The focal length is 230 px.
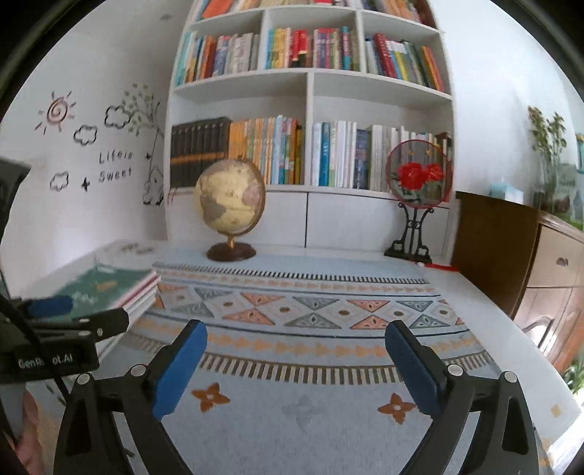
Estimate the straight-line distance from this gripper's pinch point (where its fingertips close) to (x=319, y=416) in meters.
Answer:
0.136

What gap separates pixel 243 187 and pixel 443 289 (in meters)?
0.533

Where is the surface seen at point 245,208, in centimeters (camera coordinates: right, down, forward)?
(-11.9, -12.1, 51.9)

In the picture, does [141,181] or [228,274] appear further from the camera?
[141,181]

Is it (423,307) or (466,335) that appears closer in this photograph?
(466,335)

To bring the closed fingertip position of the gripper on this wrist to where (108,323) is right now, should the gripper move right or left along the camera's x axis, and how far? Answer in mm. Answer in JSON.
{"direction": "left", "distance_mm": 127}

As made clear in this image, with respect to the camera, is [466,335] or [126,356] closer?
[126,356]

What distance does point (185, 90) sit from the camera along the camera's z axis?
57.0cm

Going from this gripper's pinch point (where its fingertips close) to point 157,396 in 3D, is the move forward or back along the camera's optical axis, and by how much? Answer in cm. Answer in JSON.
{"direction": "back", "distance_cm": 7.5}

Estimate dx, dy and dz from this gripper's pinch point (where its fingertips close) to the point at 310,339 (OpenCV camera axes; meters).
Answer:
(0.020, 0.078, 0.176)

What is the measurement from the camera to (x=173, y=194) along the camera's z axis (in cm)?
68.4

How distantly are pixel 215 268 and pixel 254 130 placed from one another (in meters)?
0.465

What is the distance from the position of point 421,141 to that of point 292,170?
42.2 cm

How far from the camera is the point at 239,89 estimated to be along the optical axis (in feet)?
2.129

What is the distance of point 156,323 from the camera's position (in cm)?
30.5

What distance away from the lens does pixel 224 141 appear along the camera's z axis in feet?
2.115

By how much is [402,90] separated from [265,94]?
1.700 feet

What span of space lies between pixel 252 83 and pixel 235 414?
0.886 metres

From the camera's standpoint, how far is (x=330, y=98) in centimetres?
72.2

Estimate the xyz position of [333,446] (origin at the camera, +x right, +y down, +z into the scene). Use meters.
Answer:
(0.035, 0.171, 0.151)

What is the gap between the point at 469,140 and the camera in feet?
1.734

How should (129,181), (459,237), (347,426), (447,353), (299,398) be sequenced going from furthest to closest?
1. (129,181)
2. (459,237)
3. (447,353)
4. (299,398)
5. (347,426)

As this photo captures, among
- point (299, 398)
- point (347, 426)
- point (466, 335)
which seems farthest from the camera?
point (466, 335)

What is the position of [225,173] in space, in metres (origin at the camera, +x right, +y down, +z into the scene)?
(-0.165, -0.204, 0.488)

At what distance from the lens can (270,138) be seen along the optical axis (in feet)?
2.143

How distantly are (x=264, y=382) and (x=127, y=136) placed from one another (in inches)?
89.01

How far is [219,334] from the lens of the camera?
30.2 cm
